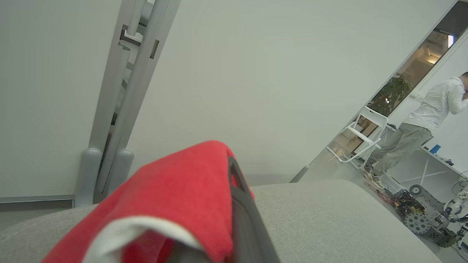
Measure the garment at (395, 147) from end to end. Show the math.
Actual span ~ 77.5 cm
Opposite edges: (374, 165), (420, 127)
Span in pixels = sqrt((420 - 374)**2 + (165 - 127)**2) = 60 px
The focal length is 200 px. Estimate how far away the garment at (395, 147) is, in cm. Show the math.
Depth = focal length * actual span / span in pixels = 200 * 77.5 / 60 = 258.3 cm
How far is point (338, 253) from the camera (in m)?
0.331
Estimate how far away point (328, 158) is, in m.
2.497
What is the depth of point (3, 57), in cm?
27.0
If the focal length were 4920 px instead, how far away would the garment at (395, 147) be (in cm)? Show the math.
Depth = focal length * actual span / span in pixels = 4920 * 77.5 / 60 = 6355.0 cm
